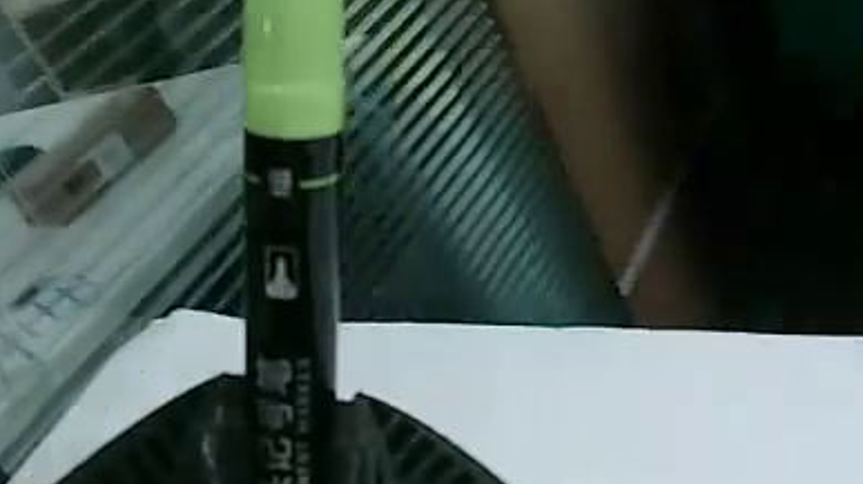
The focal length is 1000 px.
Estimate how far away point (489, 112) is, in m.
1.21
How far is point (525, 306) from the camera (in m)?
1.28
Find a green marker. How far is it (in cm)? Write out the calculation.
Location: (282, 362)
Opposite edges: (248, 323), (337, 323)
Size in the image = 337 − 248 = 89 px
Real size ≈ 1.2 cm
Distance = focal length × real size ÷ size in the image = 1000 × 1.2 ÷ 89 = 13.5 cm
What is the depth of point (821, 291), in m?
1.52
